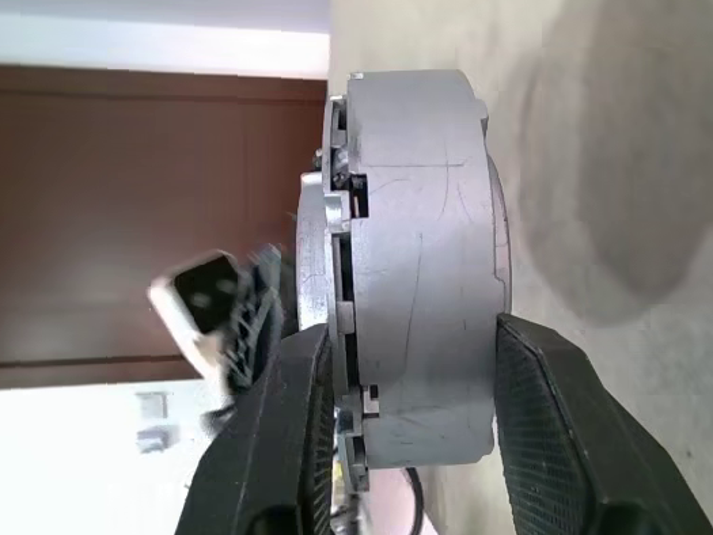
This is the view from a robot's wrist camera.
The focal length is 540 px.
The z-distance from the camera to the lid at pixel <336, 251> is 9.9 centimetres.
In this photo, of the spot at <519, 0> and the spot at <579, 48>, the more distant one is the spot at <519, 0>.
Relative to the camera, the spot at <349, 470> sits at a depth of 10.3 centimetres.
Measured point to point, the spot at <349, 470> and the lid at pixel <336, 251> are 4.3 centimetres apart.
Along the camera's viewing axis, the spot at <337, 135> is 11.1 centimetres out.
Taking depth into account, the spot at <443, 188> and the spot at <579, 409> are 4.6 centimetres apart.
